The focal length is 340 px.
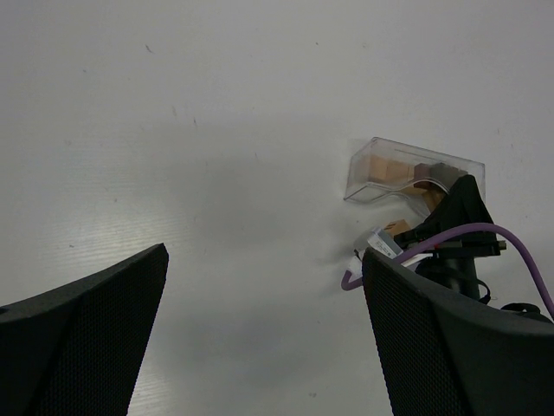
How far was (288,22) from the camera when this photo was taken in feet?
1.608

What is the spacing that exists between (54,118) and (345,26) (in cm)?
42.5

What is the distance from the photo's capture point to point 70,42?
39.3 centimetres

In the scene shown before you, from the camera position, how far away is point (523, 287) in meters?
0.529

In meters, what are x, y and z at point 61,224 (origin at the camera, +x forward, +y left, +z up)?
(0.355, 0.226, -0.015)

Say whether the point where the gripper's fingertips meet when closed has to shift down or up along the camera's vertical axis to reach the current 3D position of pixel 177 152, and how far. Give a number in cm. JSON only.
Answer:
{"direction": "up", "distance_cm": 8.6}

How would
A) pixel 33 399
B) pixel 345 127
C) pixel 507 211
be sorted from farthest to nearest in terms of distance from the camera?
pixel 507 211, pixel 345 127, pixel 33 399

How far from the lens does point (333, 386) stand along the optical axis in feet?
1.341

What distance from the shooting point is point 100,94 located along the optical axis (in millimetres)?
392

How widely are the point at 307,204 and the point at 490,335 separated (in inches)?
15.19

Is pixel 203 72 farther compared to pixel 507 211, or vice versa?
pixel 507 211

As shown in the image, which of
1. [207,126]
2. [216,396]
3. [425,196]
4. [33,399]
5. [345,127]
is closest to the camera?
[33,399]

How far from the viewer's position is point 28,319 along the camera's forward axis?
6.9cm

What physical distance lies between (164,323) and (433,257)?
0.298 metres

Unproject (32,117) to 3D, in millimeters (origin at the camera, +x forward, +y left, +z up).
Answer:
(366, 266, 101)

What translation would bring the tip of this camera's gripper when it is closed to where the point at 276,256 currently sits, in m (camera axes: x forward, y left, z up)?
(0.269, -0.007, -0.040)

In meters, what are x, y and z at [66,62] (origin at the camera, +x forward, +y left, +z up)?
(0.387, 0.242, 0.170)

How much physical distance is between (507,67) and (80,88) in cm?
70.3

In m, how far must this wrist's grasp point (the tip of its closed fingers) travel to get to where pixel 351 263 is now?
0.254

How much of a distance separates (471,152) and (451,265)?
0.280m

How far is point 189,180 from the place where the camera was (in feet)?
1.324

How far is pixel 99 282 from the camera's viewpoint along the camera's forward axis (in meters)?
0.098

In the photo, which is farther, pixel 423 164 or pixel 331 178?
pixel 331 178

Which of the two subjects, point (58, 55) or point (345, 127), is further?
point (345, 127)

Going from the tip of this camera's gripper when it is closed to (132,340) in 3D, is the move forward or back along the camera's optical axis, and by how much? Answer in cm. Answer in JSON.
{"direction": "back", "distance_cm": 3.5}

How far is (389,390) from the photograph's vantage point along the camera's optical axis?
11.2cm

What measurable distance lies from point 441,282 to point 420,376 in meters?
0.302
